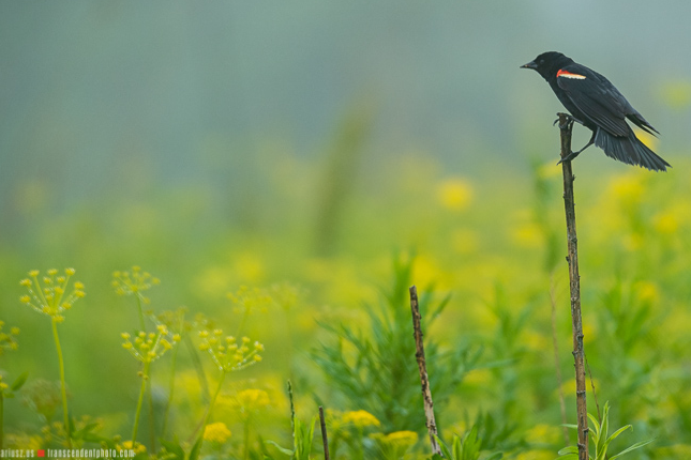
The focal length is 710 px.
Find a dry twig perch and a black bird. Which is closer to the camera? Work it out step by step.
Dry twig perch: at (423, 374), depth ≈ 83.1 cm
Black bird: at (598, 110), depth ≈ 92.4 cm
Depths: 83.1 < 92.4
Closer to the camera: dry twig perch
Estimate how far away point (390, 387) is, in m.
1.191
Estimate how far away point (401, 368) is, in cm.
117.5
